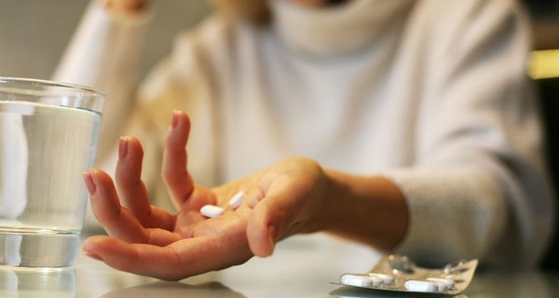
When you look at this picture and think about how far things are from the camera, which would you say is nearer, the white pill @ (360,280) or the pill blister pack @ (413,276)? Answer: the white pill
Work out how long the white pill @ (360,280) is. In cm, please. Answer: 1.7 centimeters
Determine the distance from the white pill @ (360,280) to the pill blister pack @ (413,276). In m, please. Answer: 0.101 meters
